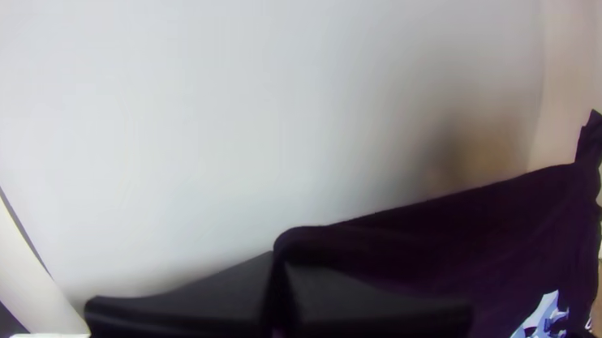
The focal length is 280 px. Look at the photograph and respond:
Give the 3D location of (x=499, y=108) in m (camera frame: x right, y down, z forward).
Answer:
(0.636, -0.202, 0.715)

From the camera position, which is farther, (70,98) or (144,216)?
(144,216)

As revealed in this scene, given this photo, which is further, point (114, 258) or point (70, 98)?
point (114, 258)

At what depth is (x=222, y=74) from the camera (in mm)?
499

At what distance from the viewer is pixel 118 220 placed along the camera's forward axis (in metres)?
0.575

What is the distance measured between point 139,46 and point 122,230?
44.7 centimetres

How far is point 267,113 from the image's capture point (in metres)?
0.557

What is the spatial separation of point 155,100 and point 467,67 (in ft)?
2.487

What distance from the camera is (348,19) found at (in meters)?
0.503

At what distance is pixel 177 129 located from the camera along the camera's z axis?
524 mm

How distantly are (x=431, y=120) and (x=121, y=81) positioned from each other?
0.719 meters

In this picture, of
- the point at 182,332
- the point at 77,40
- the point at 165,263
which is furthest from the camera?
the point at 165,263

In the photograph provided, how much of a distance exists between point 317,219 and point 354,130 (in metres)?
0.243

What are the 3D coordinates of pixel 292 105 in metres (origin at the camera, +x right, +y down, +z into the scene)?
(-0.016, -0.129, 0.562)

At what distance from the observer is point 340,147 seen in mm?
633

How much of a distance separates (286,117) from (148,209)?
38.4 cm

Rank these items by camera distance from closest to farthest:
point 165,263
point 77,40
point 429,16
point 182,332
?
point 182,332 → point 77,40 → point 429,16 → point 165,263

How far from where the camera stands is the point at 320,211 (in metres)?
0.697

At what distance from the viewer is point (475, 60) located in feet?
2.025

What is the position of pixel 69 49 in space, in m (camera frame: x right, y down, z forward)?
(-0.455, -0.255, 0.379)

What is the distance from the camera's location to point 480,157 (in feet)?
2.554

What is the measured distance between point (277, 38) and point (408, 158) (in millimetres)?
439

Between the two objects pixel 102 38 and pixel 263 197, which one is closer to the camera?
pixel 102 38
